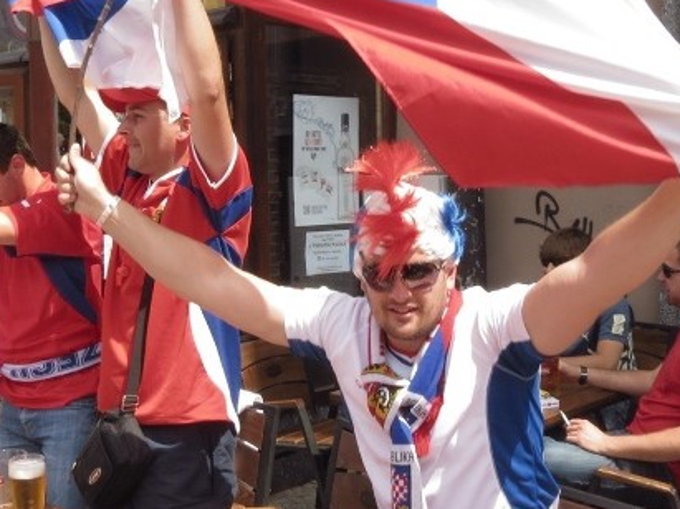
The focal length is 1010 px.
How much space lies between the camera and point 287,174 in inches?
236

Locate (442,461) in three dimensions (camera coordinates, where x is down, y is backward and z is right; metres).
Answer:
(0.49, -2.40, 0.24)

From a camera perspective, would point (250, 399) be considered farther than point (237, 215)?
Yes

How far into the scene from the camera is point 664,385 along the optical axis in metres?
3.81

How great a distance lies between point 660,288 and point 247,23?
2668mm

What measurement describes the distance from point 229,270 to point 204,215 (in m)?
0.30

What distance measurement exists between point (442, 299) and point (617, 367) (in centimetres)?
227

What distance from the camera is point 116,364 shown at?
9.62 feet

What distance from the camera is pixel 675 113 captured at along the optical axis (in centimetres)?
194

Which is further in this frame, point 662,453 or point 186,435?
point 662,453

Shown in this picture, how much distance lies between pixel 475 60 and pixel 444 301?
2.06 feet

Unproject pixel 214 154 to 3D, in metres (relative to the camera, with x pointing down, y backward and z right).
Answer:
(-0.27, -2.70, -0.34)

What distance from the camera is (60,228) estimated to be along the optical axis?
3230 mm

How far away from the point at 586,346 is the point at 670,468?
3.61ft

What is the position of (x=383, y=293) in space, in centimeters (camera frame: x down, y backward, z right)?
(9, -242, 10)

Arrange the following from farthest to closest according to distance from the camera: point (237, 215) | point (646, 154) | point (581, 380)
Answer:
1. point (581, 380)
2. point (237, 215)
3. point (646, 154)

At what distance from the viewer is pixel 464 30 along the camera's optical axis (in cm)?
211

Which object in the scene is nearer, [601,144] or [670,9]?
[601,144]

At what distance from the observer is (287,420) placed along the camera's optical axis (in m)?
5.23

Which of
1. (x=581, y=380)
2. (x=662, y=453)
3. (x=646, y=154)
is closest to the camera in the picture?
(x=646, y=154)

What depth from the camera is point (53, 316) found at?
329 cm

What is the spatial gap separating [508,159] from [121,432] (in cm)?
137

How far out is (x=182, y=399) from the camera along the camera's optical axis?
9.34ft
